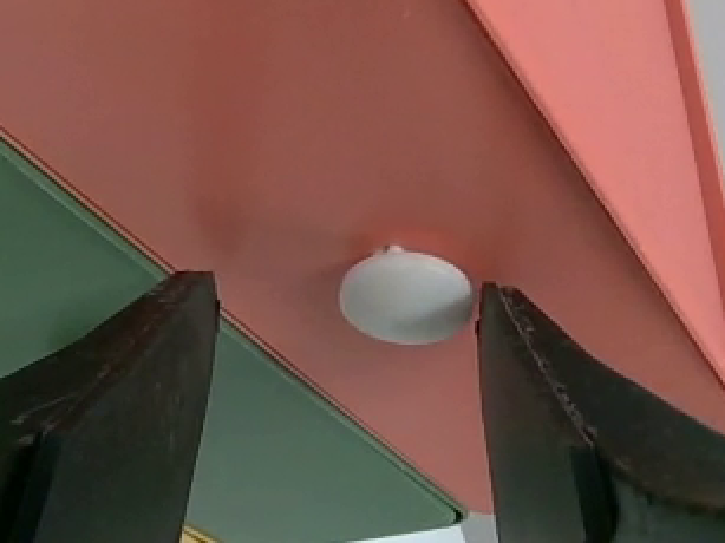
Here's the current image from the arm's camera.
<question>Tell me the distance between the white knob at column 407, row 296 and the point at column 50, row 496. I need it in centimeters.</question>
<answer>7.8</answer>
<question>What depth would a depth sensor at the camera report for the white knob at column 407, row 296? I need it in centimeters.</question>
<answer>14.8</answer>
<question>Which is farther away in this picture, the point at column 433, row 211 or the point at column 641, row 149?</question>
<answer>point at column 641, row 149</answer>
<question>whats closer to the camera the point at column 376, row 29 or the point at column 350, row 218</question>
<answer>point at column 376, row 29</answer>
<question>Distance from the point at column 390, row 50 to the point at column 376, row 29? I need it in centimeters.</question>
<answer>0.4</answer>
